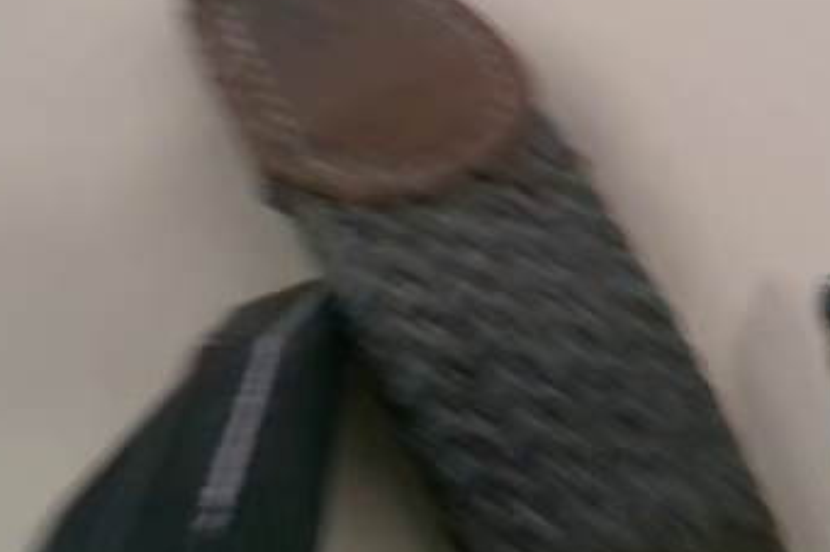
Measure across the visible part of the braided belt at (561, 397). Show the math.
True size ≈ 2.8 cm
Edges: (422, 467), (682, 338)
Size in pixels = √((682 − 422)² + (467 − 338)²) = 290 px
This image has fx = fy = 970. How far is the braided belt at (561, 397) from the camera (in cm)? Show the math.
Depth = focal length × true size ÷ size in pixels = 970 × 2.8 ÷ 290 = 9.4 cm
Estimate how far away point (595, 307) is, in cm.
9.5
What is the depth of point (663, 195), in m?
0.104
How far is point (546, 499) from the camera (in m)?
0.087
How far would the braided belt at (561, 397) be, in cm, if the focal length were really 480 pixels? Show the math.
Depth = focal length × true size ÷ size in pixels = 480 × 2.8 ÷ 290 = 4.6 cm
